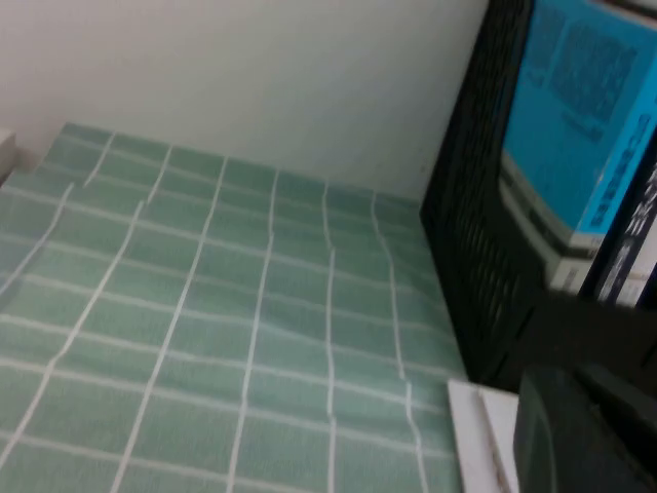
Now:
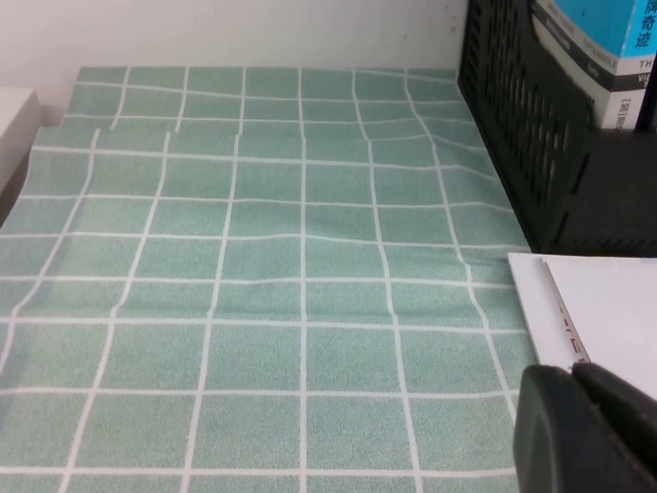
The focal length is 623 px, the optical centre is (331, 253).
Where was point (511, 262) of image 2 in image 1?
[450, 389]
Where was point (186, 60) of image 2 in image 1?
[171, 138]
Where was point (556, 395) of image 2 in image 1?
on the gripper
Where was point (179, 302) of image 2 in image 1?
[120, 364]
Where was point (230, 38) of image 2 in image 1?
[219, 129]
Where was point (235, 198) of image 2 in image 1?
[195, 275]
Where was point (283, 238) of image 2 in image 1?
[236, 322]
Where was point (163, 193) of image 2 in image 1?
[124, 256]
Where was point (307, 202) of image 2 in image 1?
[264, 293]
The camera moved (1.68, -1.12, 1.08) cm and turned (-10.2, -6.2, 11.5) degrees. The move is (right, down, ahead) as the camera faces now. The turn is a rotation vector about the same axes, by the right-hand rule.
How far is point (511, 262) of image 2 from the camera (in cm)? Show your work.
Same point in image 1: (450, 389)
Lens distortion: small
With the camera's turn undone = (450, 389) rotated by (10.2, 6.2, -11.5) degrees = (532, 246)
Shift in x = 532 - 511 = 21 px
Pixels from centre = 532 - 331 = 201 px
Depth = (focal length × move right - pixels from centre × move ahead) / shift = (623 × 1.68 - 201 × 1.08) / 21 = (1046.64 - 217.08) / 21 = 829.56 / 21 = 39.5 cm
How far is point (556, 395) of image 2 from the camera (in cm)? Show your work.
Same point in image 1: it moves with the camera, so can't triangulate
Depth by eye ≈ 9.8 cm
